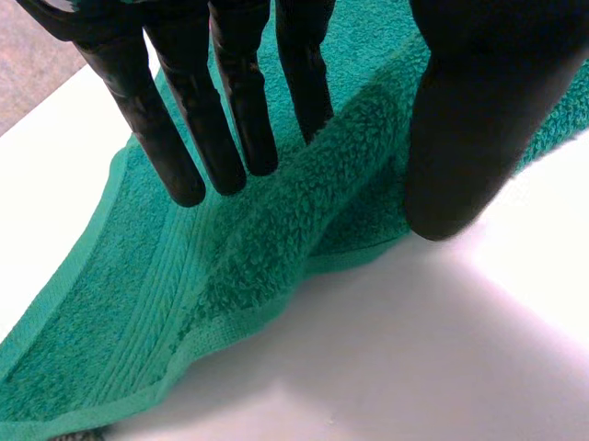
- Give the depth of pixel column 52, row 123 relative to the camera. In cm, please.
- 43.5 cm, roughly.
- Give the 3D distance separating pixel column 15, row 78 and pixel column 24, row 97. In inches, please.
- approx 1.1 in
